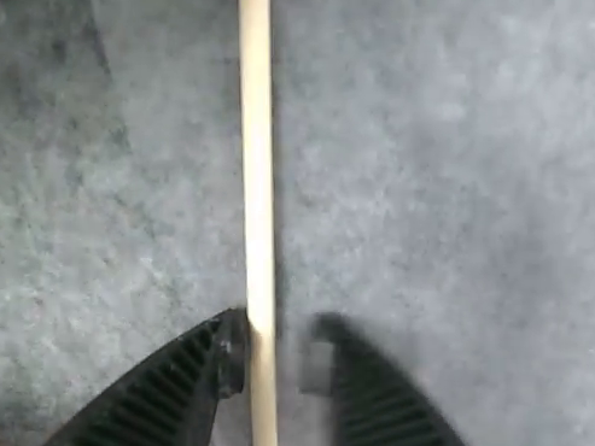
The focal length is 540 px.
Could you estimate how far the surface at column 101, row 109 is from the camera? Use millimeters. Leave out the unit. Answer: 107
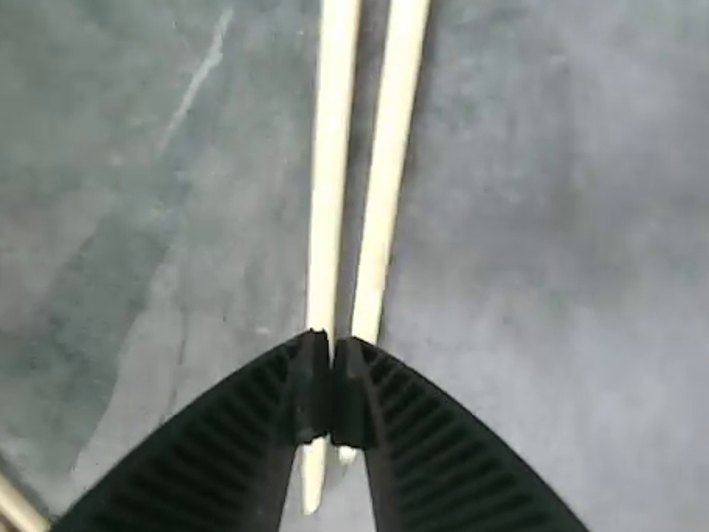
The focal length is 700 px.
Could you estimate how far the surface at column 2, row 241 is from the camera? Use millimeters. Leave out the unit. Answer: 147
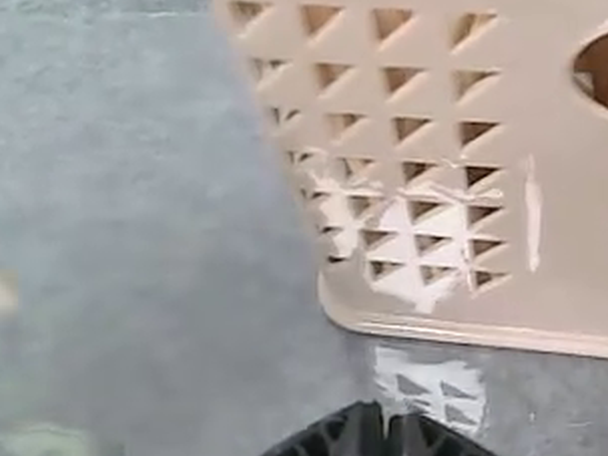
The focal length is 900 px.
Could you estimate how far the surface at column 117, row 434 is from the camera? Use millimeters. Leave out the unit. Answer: 287
